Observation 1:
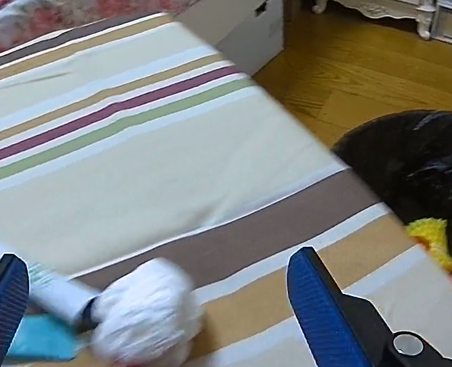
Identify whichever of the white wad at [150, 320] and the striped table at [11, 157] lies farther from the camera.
The striped table.
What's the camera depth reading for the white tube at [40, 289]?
17.2 cm.
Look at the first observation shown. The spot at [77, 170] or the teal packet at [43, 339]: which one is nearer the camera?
The teal packet at [43, 339].
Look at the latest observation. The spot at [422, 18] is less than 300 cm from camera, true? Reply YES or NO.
YES.
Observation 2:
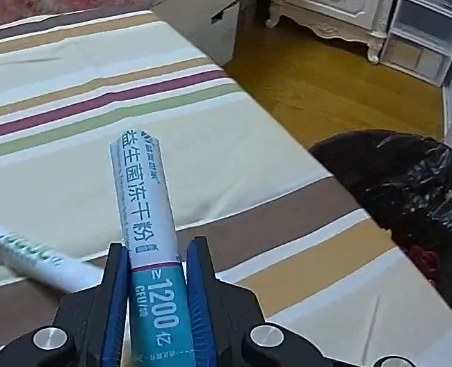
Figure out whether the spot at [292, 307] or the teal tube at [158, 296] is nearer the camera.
The teal tube at [158, 296].
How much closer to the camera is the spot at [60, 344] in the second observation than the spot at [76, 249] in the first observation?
13.5 cm.
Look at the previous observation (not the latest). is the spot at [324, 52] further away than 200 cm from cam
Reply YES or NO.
NO.
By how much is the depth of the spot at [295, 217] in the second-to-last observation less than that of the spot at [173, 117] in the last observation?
6.4 cm.
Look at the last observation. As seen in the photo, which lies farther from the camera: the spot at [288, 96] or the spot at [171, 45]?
The spot at [288, 96].
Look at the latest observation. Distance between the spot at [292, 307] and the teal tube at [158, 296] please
11.0 cm.
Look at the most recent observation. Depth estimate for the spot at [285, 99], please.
146.1 cm.
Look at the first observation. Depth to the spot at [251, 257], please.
20.2 cm.
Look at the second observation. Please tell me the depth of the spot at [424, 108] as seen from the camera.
158.6 cm.
